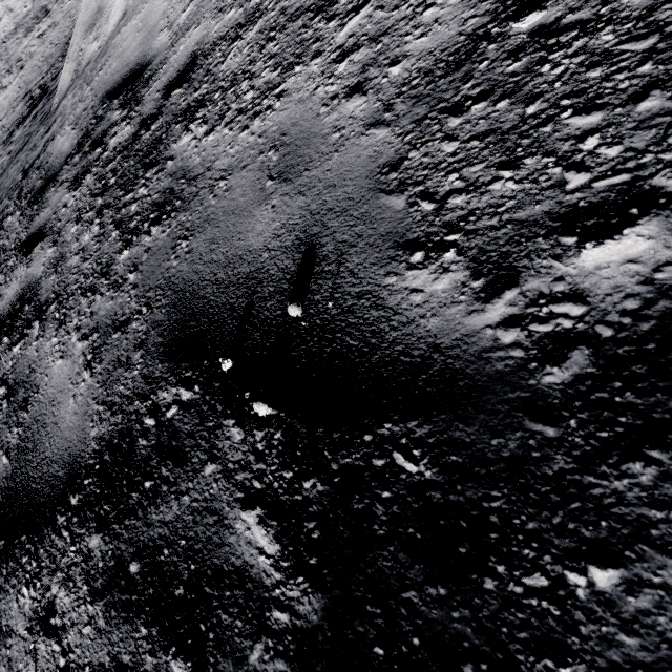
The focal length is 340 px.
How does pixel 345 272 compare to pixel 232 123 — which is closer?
pixel 345 272

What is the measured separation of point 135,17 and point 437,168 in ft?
17.6

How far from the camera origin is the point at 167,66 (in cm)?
289

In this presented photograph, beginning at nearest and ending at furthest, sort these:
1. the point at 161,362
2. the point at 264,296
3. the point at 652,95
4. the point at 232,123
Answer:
the point at 652,95 < the point at 264,296 < the point at 161,362 < the point at 232,123

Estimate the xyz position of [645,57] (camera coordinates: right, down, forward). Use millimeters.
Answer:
(767, -691, 833)

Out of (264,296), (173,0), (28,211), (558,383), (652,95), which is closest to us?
(558,383)

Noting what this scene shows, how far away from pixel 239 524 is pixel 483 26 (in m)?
1.78

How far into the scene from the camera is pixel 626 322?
0.67m

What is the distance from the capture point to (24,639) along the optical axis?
4.25 feet

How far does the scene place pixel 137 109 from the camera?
3002mm

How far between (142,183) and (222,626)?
259 centimetres

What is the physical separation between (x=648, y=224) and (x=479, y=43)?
878 mm

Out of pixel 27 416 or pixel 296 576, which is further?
pixel 27 416

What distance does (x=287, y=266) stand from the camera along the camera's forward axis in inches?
49.5

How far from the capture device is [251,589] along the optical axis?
2.90 feet

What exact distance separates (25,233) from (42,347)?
7.87ft

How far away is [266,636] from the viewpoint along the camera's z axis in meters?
0.82

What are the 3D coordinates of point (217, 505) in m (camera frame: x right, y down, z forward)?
(-0.36, 0.52, 1.04)

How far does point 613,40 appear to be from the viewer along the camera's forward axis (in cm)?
89

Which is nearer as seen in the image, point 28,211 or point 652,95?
point 652,95

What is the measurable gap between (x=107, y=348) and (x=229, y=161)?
46.7 inches

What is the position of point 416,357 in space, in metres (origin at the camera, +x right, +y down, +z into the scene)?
(0.21, 0.06, 0.87)

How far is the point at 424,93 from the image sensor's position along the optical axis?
120 cm
